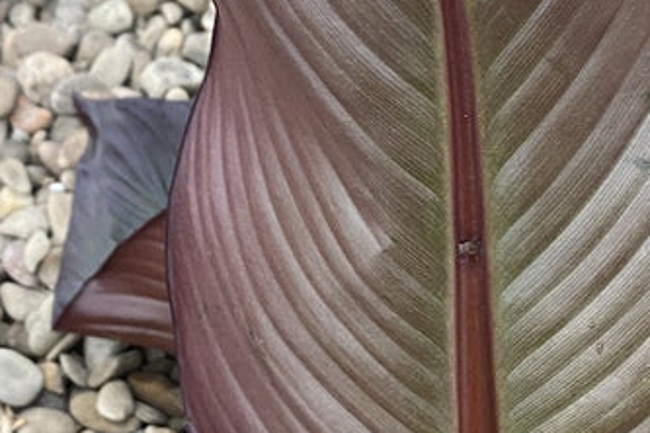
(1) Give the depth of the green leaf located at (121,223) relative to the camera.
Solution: Approximately 733 mm.
